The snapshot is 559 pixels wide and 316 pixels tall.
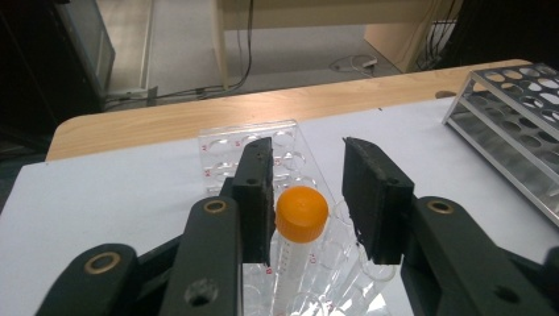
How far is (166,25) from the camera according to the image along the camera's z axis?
2242mm

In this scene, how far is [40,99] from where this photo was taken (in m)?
1.009

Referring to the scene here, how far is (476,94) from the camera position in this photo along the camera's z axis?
0.318 m

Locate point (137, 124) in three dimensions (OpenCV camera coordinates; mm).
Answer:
(-179, -43, 361)

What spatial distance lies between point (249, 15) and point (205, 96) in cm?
49.2

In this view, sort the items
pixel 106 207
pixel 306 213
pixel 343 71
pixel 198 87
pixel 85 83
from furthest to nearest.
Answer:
pixel 343 71, pixel 198 87, pixel 85 83, pixel 106 207, pixel 306 213

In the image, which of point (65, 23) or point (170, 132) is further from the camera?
point (65, 23)

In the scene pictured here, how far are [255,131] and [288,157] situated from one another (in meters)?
0.035

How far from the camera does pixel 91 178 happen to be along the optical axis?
0.271 meters

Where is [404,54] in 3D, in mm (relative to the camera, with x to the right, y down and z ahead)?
(772, -642, 1761)

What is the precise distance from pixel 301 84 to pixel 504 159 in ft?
4.807

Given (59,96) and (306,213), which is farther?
(59,96)

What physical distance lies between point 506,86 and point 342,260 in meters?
0.284

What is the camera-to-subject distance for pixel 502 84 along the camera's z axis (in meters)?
0.295

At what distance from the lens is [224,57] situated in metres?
1.531

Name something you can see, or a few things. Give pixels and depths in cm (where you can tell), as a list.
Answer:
- clear plastic rack [224,154]
- orange-capped tube [302,213]: 9.6 cm

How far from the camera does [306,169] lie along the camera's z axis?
201 millimetres

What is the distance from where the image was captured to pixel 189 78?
5.569 ft
